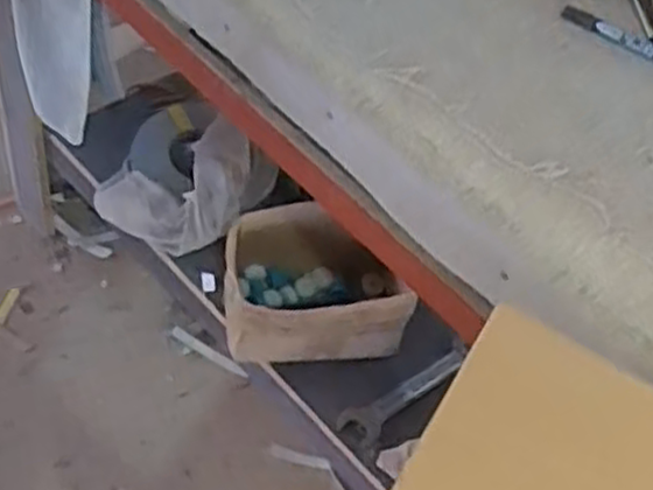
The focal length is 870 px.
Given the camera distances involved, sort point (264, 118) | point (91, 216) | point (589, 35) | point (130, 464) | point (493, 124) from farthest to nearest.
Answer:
point (91, 216) → point (130, 464) → point (264, 118) → point (589, 35) → point (493, 124)

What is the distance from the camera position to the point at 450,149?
0.79 meters

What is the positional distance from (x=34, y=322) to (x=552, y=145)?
1.14 m

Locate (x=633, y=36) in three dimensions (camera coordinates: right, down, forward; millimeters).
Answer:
(317, -215, 901)

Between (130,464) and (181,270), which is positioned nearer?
(181,270)

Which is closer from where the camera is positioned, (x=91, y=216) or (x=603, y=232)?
(x=603, y=232)

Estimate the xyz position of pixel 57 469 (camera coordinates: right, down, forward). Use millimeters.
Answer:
(-471, 393, 1516)

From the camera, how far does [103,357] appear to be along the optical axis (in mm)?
1617

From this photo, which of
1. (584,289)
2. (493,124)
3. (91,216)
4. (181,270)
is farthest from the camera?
(91,216)

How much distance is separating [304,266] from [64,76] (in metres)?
0.46

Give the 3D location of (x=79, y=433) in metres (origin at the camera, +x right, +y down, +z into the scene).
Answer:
(-0.441, 0.337, 1.549)

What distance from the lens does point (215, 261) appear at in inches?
53.90

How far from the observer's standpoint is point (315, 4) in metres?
0.83

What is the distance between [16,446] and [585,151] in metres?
1.15

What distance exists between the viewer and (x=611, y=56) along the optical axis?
0.88m

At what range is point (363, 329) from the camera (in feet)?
4.07

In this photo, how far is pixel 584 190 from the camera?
77.5cm

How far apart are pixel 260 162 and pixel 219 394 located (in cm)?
46.4

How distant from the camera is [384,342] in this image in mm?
1275

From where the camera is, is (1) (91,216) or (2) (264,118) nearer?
(2) (264,118)

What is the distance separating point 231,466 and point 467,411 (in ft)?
3.36

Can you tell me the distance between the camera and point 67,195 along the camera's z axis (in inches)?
68.73

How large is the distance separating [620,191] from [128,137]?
0.92 m
